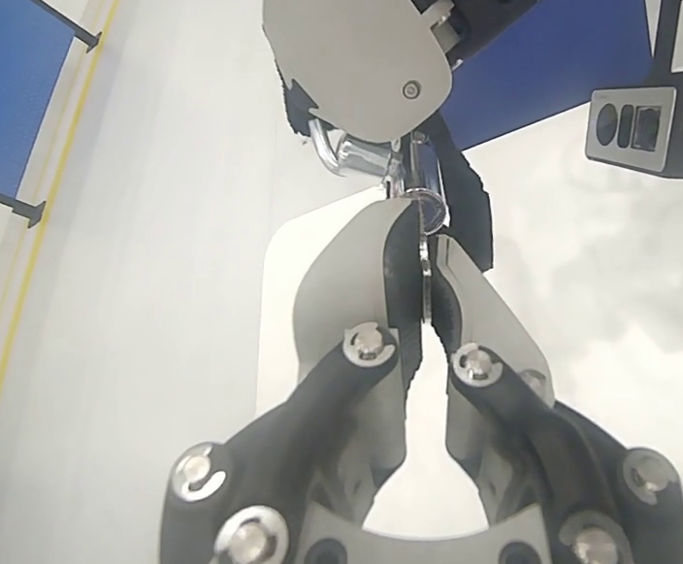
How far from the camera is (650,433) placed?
1.091ft

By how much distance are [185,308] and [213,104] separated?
1.027 metres

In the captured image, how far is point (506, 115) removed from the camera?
2.174 ft

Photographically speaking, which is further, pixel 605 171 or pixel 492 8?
pixel 605 171

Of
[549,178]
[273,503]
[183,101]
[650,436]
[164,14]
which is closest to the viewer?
[273,503]

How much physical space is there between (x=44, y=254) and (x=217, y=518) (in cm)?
326.3

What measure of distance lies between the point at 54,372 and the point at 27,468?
1.344ft

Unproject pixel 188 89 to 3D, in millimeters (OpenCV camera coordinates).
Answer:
(-797, -1003, 2491)

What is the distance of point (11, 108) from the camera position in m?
3.067

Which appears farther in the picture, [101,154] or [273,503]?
[101,154]

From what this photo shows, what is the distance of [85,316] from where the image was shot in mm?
2335

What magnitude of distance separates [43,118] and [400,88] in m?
3.792

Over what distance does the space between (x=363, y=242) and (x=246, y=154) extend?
1961mm

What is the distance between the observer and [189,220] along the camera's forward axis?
2.067m

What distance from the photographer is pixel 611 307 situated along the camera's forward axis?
0.375 m

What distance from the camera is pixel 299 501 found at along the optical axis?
7.0cm

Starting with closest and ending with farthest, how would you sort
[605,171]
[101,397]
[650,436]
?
[650,436]
[605,171]
[101,397]

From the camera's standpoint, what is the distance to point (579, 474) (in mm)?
68

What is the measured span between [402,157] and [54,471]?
2.393 meters

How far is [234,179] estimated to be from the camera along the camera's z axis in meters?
1.968

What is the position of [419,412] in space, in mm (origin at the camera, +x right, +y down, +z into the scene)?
(76, 127, 459)

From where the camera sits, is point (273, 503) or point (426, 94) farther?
point (426, 94)

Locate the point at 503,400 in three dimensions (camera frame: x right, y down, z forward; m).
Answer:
(0.029, 0.022, 0.083)
